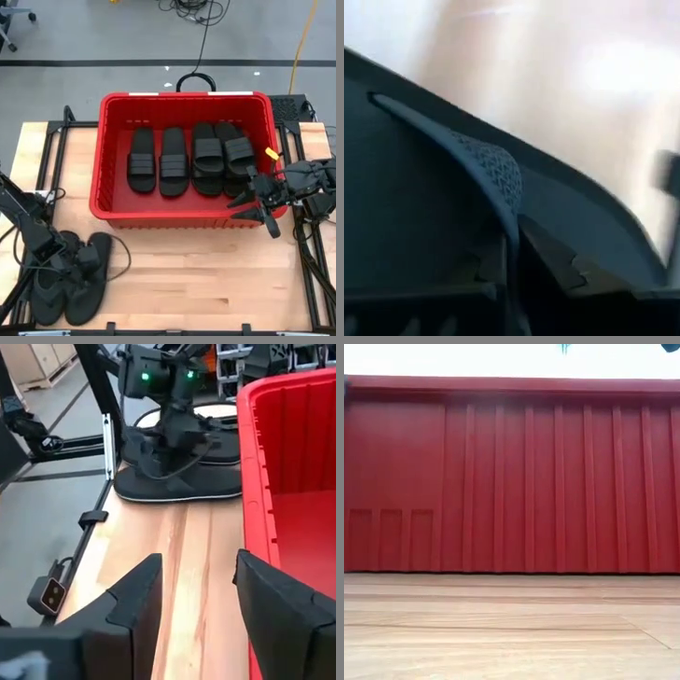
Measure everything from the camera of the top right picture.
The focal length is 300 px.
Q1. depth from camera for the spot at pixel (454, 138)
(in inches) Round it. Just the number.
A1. 5

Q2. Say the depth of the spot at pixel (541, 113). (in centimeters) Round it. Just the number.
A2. 15

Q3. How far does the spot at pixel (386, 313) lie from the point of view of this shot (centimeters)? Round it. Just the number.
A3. 3

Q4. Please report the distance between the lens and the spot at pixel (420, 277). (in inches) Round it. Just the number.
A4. 5

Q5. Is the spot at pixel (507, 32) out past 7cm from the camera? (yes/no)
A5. Yes.

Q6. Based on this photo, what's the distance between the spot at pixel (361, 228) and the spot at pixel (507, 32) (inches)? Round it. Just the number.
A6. 4

